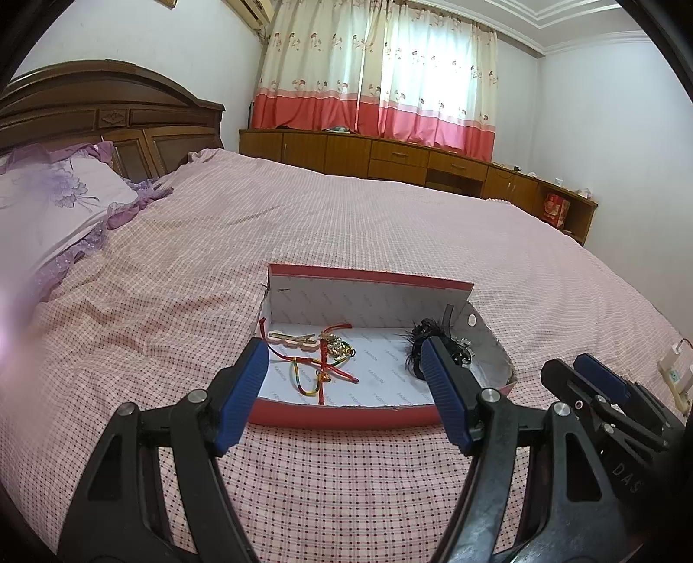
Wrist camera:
[request] How far away from the viewer does the shallow red box at [347, 417] sit? Give it in inches. Just the number.
[reply] 7.5
[request] Does the pink checked bedspread at [347, 225] sit beyond the 30 inches mark from the camera?
[reply] No.
[request] closer one? the surface at [429, 108] / the gold trinket at [341, 347]
[reply] gold trinket at [341, 347]
[request] Distance, the pink checked bedspread at [347, 225] to the surface at [174, 478]? Give it in inches. Just the number.
[reply] 24.3
[request] the surface at [532, 225] vs the gold hair clip at [291, 339], which is further away
[reply] surface at [532, 225]
[request] Tell me the distance from the camera to the surface at [471, 374]. Give it in inches. Just the number.
[reply] 3.2
[request] Which is nearest the camera out of the surface at [240, 85] and the surface at [433, 332]?
[reply] surface at [433, 332]
